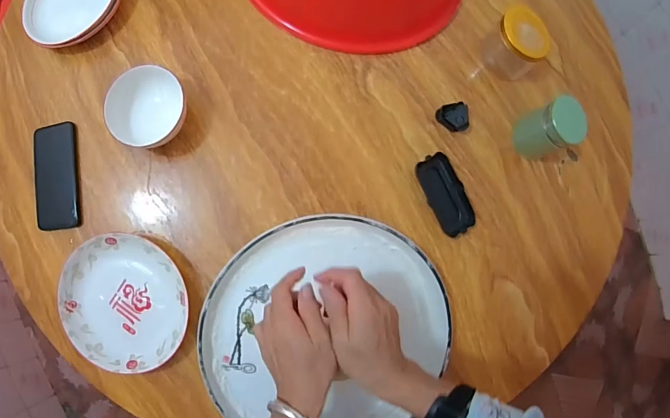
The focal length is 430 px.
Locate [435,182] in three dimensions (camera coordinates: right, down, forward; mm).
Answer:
(142, -35, 596)

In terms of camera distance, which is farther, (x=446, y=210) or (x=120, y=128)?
(x=446, y=210)

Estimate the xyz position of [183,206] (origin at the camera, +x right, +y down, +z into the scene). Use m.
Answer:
(-0.212, -0.002, 0.577)

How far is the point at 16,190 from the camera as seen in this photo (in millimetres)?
557

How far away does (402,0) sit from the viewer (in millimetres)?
543

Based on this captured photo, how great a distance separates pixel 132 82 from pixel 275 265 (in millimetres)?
316

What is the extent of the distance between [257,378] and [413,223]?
1.001 ft

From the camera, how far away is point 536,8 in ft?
2.249

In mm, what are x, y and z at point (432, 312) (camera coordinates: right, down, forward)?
(138, 138, 569)

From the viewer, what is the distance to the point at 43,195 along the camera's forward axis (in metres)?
0.554

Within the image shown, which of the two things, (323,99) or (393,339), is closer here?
(393,339)

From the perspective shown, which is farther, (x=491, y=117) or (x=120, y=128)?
(x=491, y=117)

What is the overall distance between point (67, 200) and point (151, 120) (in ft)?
0.630

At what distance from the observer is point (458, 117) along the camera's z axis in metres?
0.611

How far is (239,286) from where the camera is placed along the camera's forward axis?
562 millimetres

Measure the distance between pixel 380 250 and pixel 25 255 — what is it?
1.797 ft

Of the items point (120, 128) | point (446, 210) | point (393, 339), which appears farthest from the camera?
point (446, 210)

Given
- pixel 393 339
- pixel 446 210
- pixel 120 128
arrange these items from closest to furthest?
pixel 393 339
pixel 120 128
pixel 446 210

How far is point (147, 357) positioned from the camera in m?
0.539

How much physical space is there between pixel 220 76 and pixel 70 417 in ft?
4.506

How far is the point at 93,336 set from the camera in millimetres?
542

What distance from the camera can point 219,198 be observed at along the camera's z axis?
58.3cm

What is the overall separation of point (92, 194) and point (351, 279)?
41.3 centimetres
